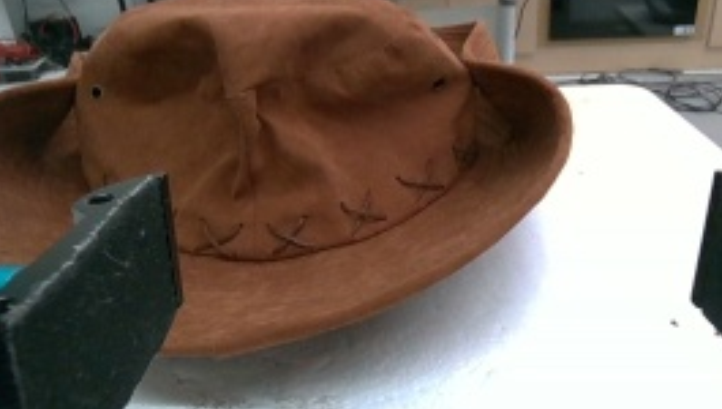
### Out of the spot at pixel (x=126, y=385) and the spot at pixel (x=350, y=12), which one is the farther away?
the spot at pixel (x=350, y=12)

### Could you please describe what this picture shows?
A brown hat with cross-shaped stitching rests on a white surface, with dark gripper jaws visible at the left and right edges of the view.

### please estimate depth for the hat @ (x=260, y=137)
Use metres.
about 0.27 m

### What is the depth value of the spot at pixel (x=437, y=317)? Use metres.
about 0.23 m

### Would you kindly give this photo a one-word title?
Hat

